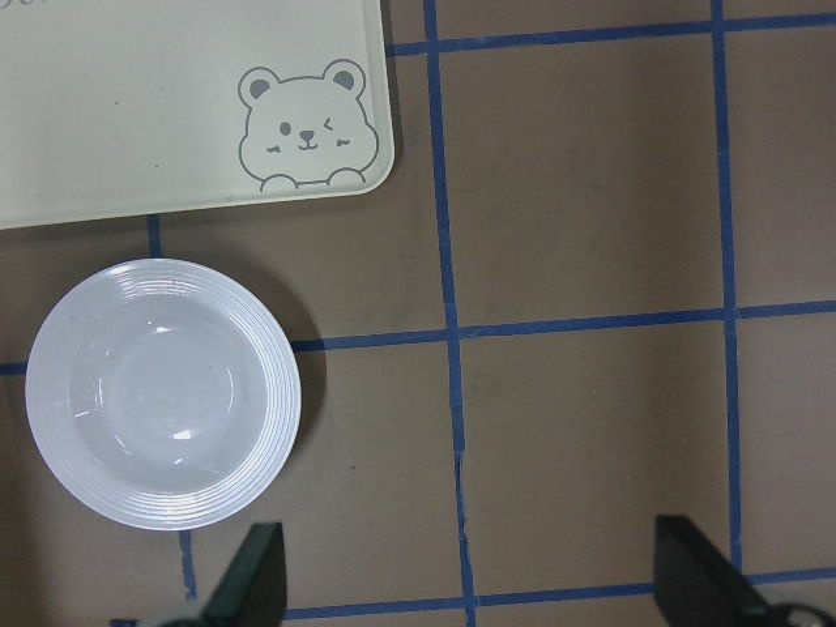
* **the plate physical width:** 221 mm
* **the plate depth estimate:** 516 mm
